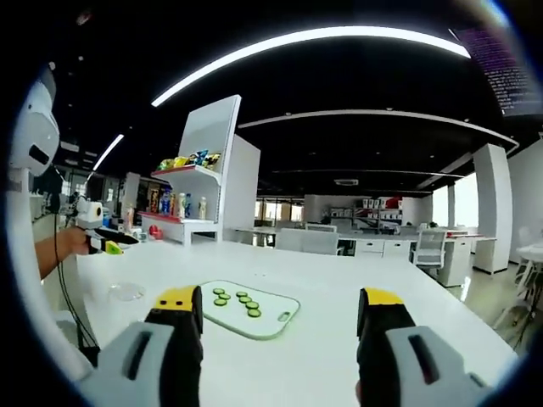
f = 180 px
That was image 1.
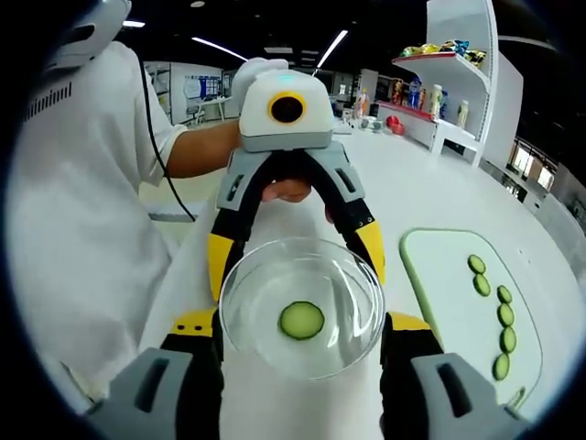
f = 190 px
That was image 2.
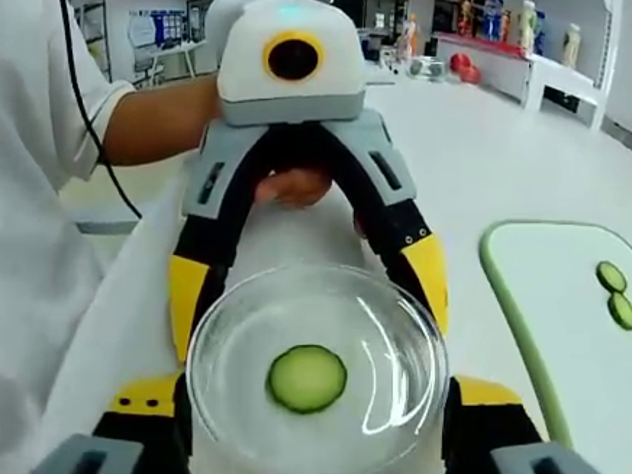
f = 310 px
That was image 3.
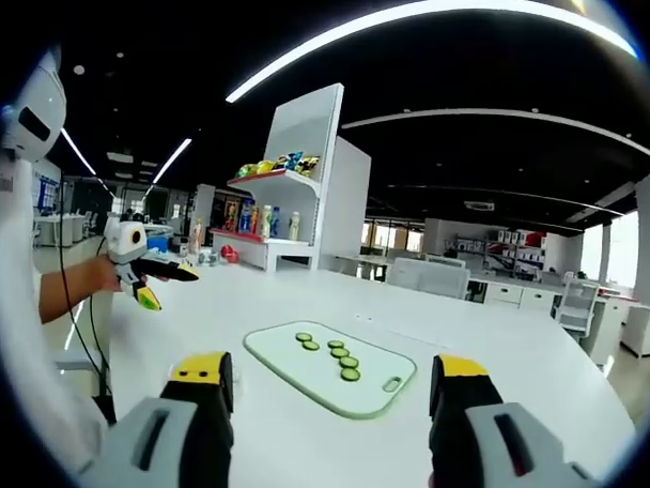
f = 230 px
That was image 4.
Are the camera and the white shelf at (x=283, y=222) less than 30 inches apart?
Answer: nope
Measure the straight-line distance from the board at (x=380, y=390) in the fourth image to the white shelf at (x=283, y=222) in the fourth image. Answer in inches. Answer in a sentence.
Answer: It comes to 51.7 inches.
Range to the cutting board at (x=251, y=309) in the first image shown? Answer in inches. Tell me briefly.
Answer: Somewhere near 14.3 inches.
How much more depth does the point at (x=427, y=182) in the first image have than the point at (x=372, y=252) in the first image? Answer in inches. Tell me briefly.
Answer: Something like 92.9 inches.
